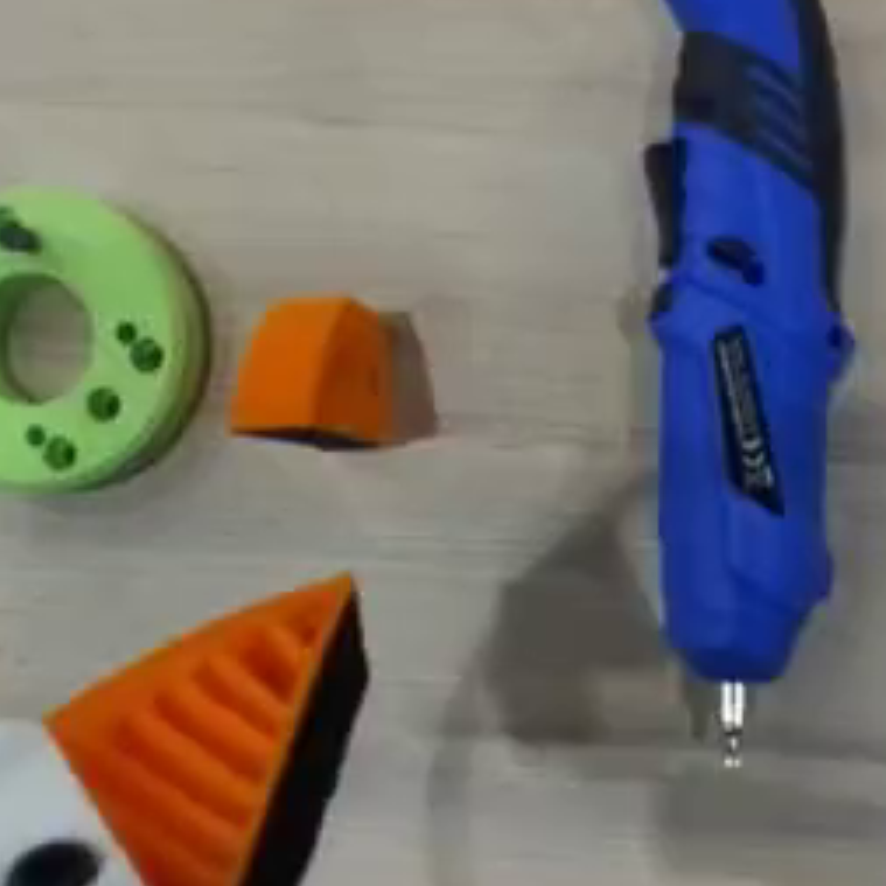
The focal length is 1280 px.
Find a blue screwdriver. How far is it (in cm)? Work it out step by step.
Location: (747, 166)
Endpoints: (663, 355), (849, 348)
Apparent size = √((849 - 663)² + (355 - 348)²) = 186 px
Real size ≈ 5.3 cm
Depth = focal length · real size / apparent size = 1280 · 5.3 / 186 = 36.5 cm
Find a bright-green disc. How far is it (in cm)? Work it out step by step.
Location: (29, 236)
Endpoints: (45, 190), (45, 492)
Apparent size = 492 - 190 = 302 px
Real size ≈ 8.7 cm
Depth = focal length · real size / apparent size = 1280 · 8.7 / 302 = 36.9 cm
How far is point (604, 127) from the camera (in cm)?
38.4
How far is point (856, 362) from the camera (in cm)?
38.3
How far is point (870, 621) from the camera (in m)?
0.38
